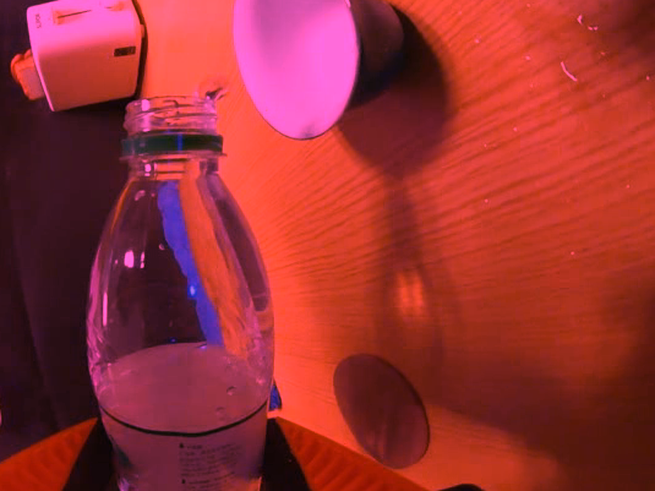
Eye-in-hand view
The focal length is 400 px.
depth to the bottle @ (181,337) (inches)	3.5
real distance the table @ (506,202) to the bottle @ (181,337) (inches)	4.1
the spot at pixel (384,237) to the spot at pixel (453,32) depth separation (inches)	2.5
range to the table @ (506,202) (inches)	4.5
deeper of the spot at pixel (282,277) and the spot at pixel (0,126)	spot at pixel (0,126)
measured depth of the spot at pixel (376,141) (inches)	6.1
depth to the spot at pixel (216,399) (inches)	3.7
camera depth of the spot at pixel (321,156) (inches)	7.6
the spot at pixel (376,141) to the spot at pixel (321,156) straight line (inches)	1.7
